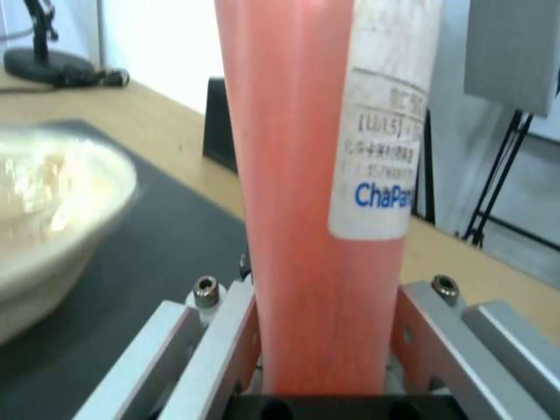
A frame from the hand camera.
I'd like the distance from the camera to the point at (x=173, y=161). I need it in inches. 16.4 in
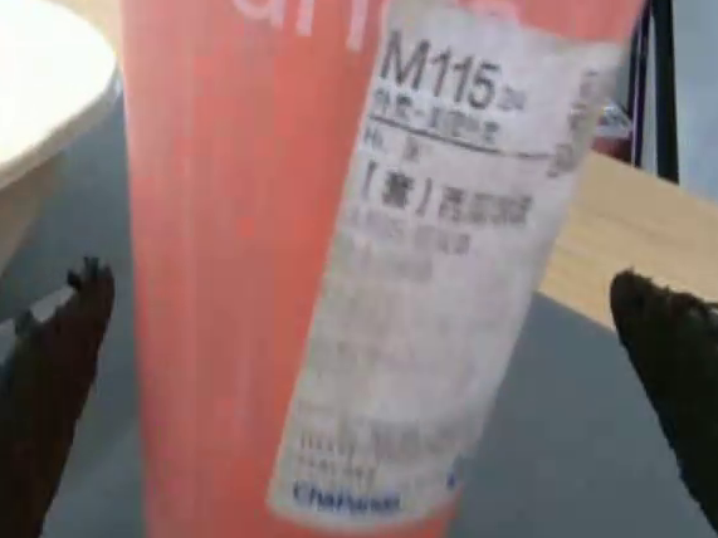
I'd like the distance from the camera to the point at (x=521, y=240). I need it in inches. 3.1 in
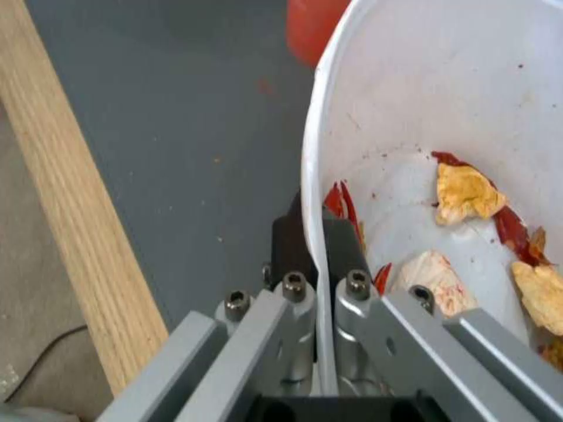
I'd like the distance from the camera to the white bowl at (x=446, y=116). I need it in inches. 7.4 in
